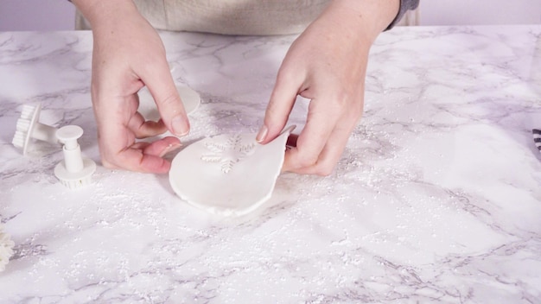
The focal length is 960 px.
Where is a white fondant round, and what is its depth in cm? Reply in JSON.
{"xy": [228, 172], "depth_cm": 89.2}
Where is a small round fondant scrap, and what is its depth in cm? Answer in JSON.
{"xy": [153, 110], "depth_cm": 100.9}
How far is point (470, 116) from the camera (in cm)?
101.0
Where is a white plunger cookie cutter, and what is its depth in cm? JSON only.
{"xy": [73, 160], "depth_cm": 89.2}
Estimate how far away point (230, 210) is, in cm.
85.1
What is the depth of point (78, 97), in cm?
104.1
